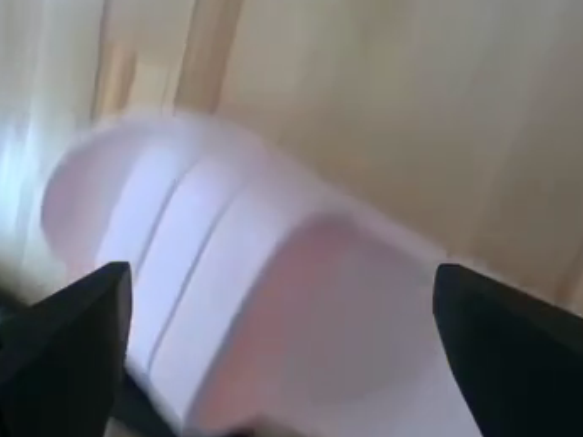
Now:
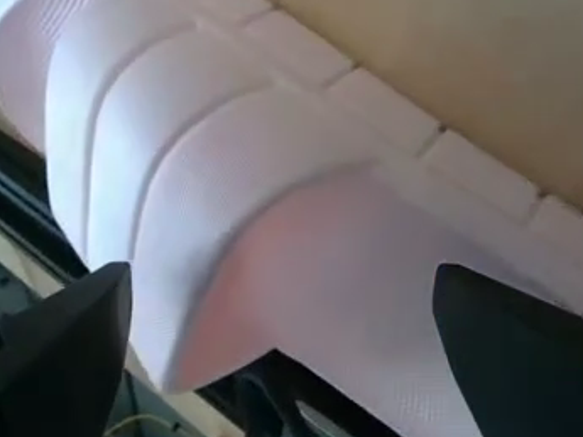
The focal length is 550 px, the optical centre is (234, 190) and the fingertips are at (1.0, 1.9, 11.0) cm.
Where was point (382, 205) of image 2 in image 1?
[360, 250]
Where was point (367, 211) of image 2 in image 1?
[350, 257]
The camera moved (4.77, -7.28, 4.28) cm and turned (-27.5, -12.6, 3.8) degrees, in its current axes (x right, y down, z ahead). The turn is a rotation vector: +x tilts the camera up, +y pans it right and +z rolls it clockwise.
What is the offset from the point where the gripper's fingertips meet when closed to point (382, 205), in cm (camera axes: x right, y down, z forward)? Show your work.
Match in image 1: (360, 250)
Lens distortion: small
Without the rotation = (360, 250) rotated by (27.5, 12.6, -3.8) degrees = (508, -47)
Disparity in y = -47 - 205 = -252 px
Pixels from centre = -47 - 190 = -237 px
Depth = (focal length * move down - pixels from centre * move ahead) / disparity = (550 * (-7.28) - (-237) * 4.28) / (-252) = (-4004 - (-1014.36)) / (-252) = -2989.64 / (-252) = 11.9 cm
Right of the camera = (x - centre x) * depth / focal length = (382 - 234) * 11.9 / 550 = 3.2 cm
Down from the camera = (y - centre y) * depth / focal length = (205 - 190) * 11.9 / 550 = 0.3 cm
Offset = (right, down, depth) - fingertips = (3.2, 0.3, 11.9) - (1.0, 1.9, 11.0) = (2.2, -1.6, 0.9) cm
Would the fingertips close on that exact spot? maybe
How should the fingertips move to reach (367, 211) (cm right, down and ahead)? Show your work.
Match in image 1: (350, 257)
Lens distortion: small
Without the rotation = (350, 257) rotated by (27.5, 12.6, -3.8) degrees = (495, -37)
Disparity in y = -37 - 211 = -248 px
Pixels from centre = -37 - 190 = -227 px
Depth = (focal length * move down - pixels from centre * move ahead) / disparity = (550 * (-7.28) - (-227) * 4.28) / (-248) = (-4004 - (-971.56)) / (-248) = -3032.44 / (-248) = 12.2 cm
Right of the camera = (x - centre x) * depth / focal length = (367 - 234) * 12.2 / 550 = 3.0 cm
Down from the camera = (y - centre y) * depth / focal length = (211 - 190) * 12.2 / 550 = 0.5 cm
Offset = (right, down, depth) - fingertips = (3.0, 0.5, 12.2) - (1.0, 1.9, 11.0) = (2.0, -1.4, 1.2) cm
Would the fingertips close on that exact spot? no
